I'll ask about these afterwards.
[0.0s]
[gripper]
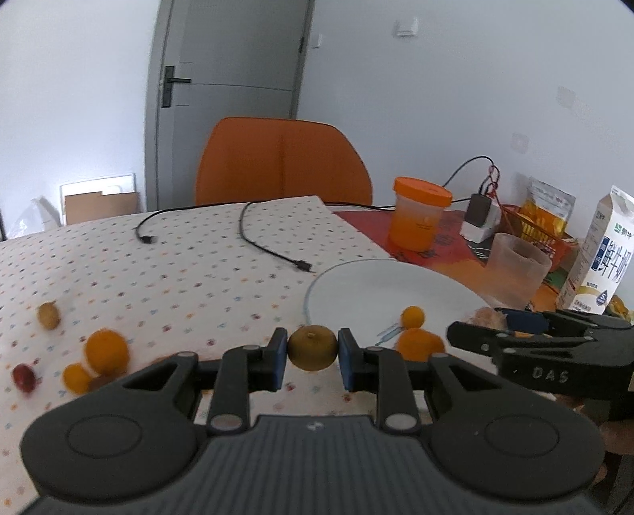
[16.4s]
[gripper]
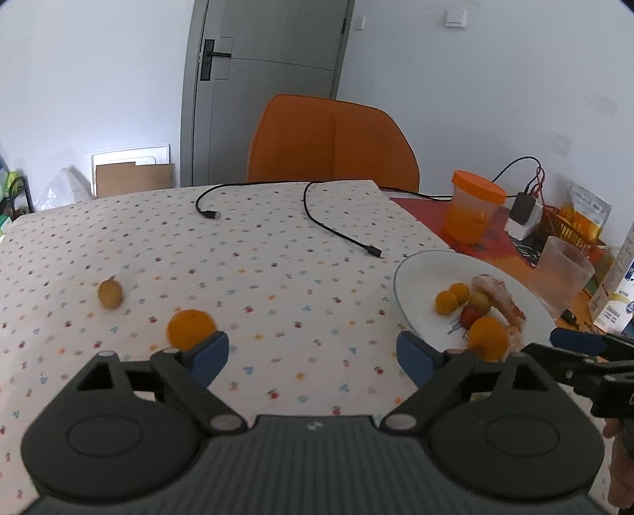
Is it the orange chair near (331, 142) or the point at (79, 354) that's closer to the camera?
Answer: The point at (79, 354).
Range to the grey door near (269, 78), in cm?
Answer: 137.0 cm.
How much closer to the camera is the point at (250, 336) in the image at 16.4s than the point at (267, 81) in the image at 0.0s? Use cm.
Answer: 121.4 cm.
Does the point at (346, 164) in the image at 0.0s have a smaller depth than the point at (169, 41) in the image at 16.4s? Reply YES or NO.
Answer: YES.
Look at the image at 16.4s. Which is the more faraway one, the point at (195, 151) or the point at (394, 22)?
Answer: The point at (195, 151).
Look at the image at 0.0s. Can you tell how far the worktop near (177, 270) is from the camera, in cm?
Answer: 31.9 cm.
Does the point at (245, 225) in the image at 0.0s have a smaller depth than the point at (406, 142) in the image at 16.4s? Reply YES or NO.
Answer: YES.
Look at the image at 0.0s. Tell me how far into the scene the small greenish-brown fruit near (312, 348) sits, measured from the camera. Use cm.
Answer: 13.1 cm.
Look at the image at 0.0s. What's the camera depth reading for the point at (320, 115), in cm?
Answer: 142.8 cm.
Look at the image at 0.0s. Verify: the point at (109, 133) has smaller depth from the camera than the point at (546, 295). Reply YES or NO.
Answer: NO.
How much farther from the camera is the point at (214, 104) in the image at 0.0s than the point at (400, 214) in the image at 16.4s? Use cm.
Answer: 87.7 cm.
